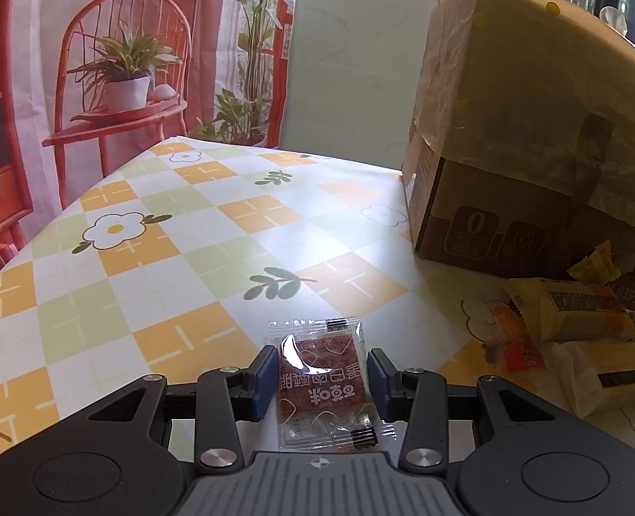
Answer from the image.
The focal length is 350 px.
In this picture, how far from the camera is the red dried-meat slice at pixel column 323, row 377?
The camera sees the red dried-meat slice at pixel column 323, row 377 at a depth of 12.5 cm.
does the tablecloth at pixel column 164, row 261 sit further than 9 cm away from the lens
Yes.
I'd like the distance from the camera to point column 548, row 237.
Point column 548, row 237 appears at a camera distance of 19.8 cm.
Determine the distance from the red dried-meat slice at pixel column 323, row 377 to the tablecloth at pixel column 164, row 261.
As the crow flies, the red dried-meat slice at pixel column 323, row 377 to the tablecloth at pixel column 164, row 261 is 12.5 cm.
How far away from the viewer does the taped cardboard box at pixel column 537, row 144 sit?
From the viewpoint of this photo, the taped cardboard box at pixel column 537, row 144 is 16.7 cm away.
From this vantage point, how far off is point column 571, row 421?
The camera is separated from point column 571, row 421 by 5.8 cm.
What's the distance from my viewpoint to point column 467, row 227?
The depth of point column 467, row 227 is 21.0 cm.
